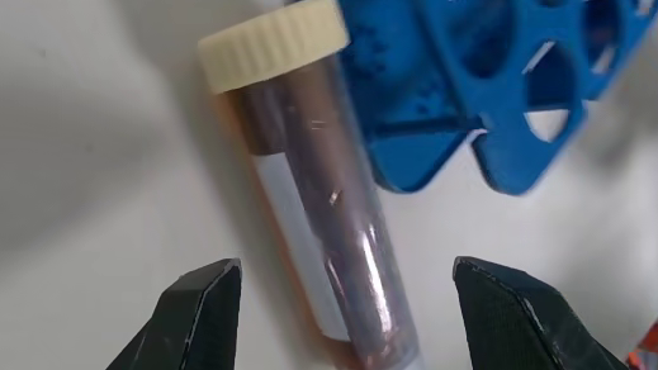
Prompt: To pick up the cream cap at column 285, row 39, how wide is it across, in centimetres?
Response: 1.3 centimetres, roughly.

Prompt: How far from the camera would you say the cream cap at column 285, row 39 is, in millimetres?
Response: About 110 millimetres from the camera.

